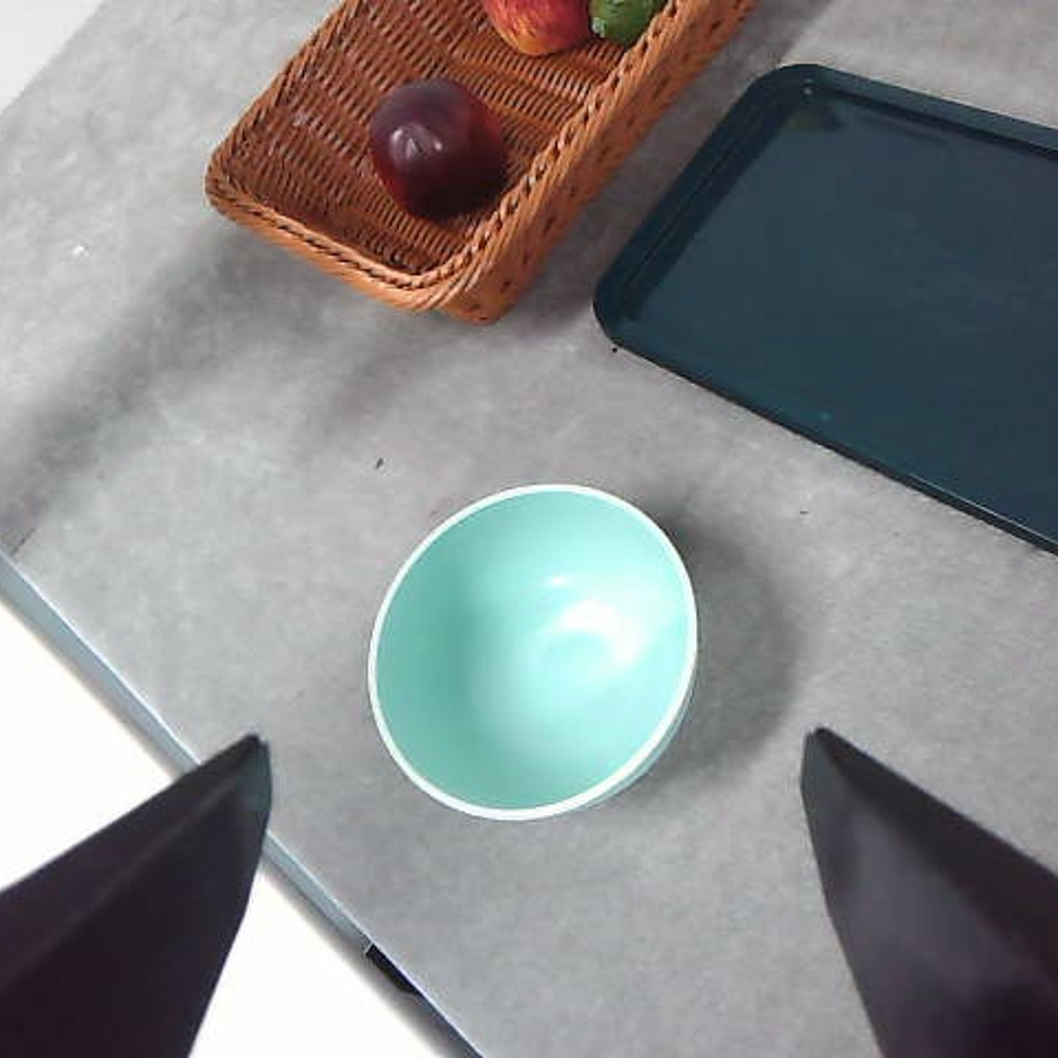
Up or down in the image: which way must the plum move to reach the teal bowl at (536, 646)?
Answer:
down
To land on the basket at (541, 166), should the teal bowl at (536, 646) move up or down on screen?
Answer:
up
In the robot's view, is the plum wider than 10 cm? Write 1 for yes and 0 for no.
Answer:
0
